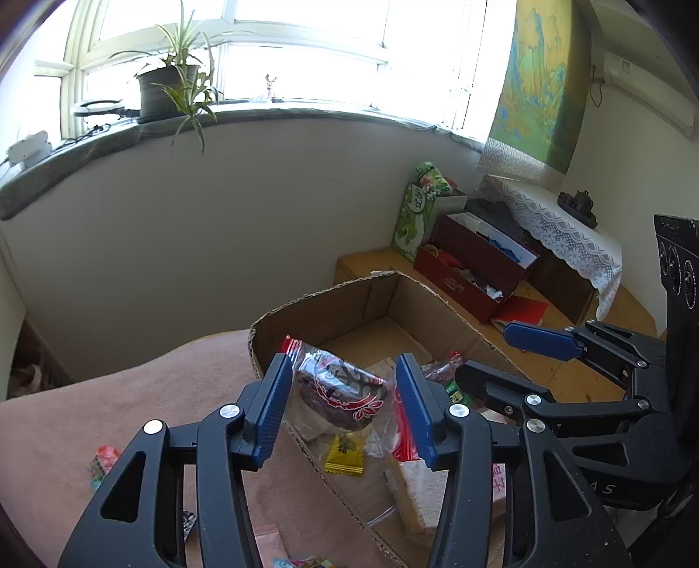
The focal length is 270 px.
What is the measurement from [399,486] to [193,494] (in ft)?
0.499

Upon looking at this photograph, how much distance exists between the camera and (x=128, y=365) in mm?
595

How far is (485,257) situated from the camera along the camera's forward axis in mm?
686

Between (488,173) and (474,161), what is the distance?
0.107 m

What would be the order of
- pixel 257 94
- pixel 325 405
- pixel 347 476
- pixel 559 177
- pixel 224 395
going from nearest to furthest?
1. pixel 325 405
2. pixel 347 476
3. pixel 224 395
4. pixel 257 94
5. pixel 559 177

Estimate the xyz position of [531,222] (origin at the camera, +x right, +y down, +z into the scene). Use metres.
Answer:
(0.742, -0.269, 0.852)

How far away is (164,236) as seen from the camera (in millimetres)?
483

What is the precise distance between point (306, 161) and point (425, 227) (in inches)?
16.22

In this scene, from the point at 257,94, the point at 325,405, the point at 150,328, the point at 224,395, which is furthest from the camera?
the point at 257,94

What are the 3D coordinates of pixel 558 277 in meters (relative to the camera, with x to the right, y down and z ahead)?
(1.050, -0.061, 1.010)

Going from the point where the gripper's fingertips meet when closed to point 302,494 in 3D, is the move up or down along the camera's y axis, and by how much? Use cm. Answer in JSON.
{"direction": "down", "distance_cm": 11.5}

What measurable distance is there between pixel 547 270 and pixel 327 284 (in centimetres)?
108.4

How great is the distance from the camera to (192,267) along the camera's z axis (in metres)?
0.569

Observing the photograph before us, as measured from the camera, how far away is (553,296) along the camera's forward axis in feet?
3.428

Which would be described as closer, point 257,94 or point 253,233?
point 253,233

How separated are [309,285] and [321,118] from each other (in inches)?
19.45

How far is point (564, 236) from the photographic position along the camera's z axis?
73.2 cm

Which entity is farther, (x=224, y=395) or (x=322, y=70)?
(x=322, y=70)

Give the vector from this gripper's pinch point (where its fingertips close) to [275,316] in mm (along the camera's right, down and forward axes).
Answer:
(-54, -14, 72)

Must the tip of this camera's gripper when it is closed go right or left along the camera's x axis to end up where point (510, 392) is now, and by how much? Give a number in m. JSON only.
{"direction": "right", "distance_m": 0.079}

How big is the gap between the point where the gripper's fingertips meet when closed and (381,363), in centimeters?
13.1

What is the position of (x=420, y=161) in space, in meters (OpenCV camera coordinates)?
(0.236, -0.402, 0.751)

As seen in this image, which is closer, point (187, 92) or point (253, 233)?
point (187, 92)

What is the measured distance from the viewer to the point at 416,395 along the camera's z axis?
0.086 m

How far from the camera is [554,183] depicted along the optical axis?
136.6 cm

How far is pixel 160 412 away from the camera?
0.177 meters

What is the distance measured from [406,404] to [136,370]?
10.16 inches
